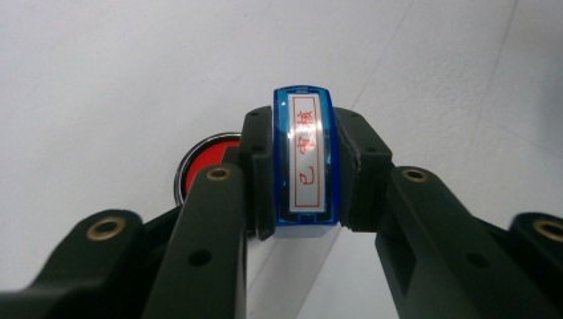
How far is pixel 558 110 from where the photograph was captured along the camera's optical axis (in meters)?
0.24

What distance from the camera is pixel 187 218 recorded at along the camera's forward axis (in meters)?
0.06

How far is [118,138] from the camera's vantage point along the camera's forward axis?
18.8 cm

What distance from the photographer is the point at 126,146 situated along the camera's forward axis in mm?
187

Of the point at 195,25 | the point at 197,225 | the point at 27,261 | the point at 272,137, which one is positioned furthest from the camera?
the point at 195,25

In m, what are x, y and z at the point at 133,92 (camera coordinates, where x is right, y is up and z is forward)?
(-0.105, 0.048, 0.204)

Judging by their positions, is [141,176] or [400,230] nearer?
[400,230]

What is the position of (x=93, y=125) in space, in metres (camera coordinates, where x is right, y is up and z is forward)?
(-0.125, 0.023, 0.190)

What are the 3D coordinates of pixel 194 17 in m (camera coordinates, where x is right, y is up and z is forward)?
(-0.073, 0.118, 0.239)

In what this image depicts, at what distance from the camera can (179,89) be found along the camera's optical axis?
8.23 inches

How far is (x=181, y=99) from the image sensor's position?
206 mm

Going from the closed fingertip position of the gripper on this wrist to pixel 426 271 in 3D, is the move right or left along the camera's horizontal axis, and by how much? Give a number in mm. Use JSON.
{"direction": "right", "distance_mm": 25}

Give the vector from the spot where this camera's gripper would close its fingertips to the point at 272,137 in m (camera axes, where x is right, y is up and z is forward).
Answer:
(-0.008, 0.003, -0.007)

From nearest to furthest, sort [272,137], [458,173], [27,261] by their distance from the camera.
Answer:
[272,137]
[27,261]
[458,173]

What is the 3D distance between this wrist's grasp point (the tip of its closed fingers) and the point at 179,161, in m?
0.11

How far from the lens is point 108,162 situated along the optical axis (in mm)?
181

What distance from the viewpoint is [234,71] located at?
8.70 inches

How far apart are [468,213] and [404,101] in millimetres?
181

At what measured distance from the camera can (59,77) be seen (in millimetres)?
202

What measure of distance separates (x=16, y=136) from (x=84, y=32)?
0.306ft

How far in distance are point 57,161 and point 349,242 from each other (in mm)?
188

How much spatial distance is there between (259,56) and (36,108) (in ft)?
0.52

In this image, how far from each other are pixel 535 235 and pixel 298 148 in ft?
0.21

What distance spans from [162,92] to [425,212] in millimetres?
194

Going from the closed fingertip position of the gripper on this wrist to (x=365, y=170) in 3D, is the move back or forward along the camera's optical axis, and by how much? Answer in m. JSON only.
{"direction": "back", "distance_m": 0.024}

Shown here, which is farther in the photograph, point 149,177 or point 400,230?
point 149,177

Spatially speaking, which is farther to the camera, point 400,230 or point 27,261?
point 27,261
